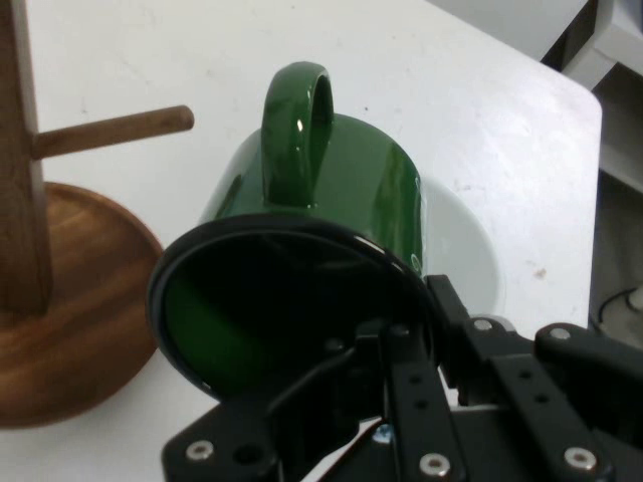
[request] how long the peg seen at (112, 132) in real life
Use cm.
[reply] It measures roughly 6.2cm.
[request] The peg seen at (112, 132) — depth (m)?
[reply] 0.231m.
